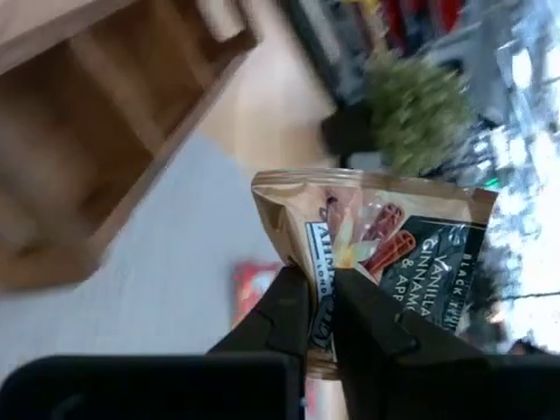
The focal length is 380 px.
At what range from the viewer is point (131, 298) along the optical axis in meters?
0.220

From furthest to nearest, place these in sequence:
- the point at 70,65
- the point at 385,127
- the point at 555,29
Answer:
the point at 555,29 > the point at 385,127 > the point at 70,65

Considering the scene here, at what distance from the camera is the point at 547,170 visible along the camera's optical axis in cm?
407.9

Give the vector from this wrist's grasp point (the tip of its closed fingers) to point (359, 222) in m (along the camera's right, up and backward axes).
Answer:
(0.012, 0.016, 0.000)

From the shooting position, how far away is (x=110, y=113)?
0.614ft

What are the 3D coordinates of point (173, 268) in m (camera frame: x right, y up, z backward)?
(-0.072, -0.040, -0.255)

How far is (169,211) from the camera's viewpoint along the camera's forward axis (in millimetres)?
264

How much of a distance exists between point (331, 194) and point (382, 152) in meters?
0.460

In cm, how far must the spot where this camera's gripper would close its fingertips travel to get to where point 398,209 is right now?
3.2

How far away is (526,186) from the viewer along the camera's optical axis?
4.258m

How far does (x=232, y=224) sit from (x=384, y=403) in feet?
0.908

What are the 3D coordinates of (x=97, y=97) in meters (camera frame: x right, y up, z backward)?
(-0.089, 0.055, -0.183)

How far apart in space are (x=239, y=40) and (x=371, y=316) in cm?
28.0

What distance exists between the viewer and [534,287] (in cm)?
398.3

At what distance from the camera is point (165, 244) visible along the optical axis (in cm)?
25.3

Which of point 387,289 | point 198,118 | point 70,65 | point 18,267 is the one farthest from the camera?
point 198,118

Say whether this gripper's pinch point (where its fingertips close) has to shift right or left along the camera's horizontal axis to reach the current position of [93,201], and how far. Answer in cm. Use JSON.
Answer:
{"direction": "left", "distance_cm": 10.4}

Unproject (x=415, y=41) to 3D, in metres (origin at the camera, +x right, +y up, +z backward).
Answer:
(1.575, 1.956, -4.370)

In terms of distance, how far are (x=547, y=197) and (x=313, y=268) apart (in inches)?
193.18

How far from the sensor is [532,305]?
374.6 centimetres

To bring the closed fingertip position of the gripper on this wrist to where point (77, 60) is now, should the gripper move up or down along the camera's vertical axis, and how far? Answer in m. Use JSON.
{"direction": "up", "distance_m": 0.088}

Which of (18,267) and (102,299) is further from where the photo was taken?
(102,299)

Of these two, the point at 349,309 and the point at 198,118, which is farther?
the point at 198,118

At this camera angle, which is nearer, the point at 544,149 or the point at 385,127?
the point at 385,127

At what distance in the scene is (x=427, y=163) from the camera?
0.564 metres

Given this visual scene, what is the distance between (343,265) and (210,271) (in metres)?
0.201

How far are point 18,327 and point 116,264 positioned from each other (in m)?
0.060
